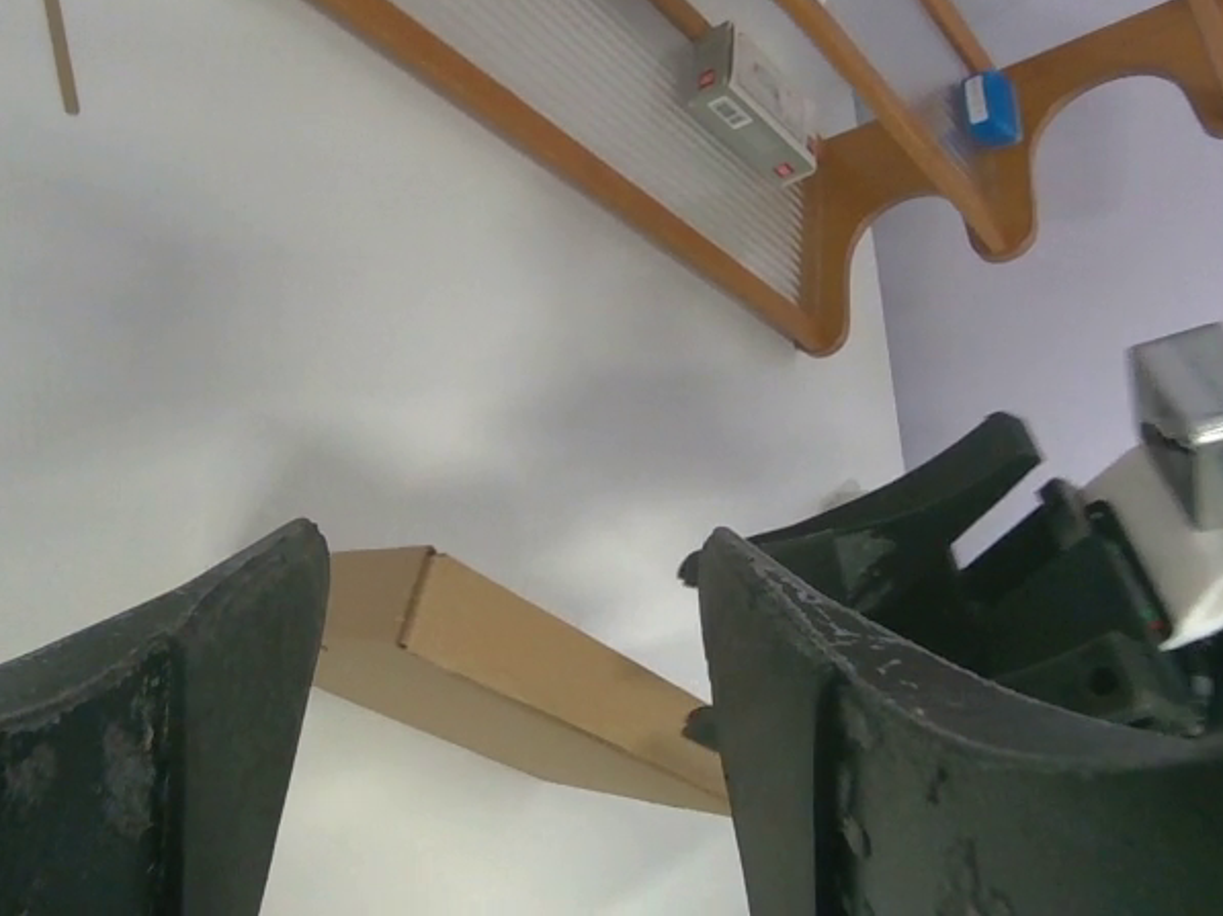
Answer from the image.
In this photo, with respect to the rack at <496, 13>, does the box at <744, 105> appear left or right? Answer: Right
Would the robot find the box at <744, 105> too wide for its fingers, which open to 10 cm? Reply YES or NO. Answer: NO
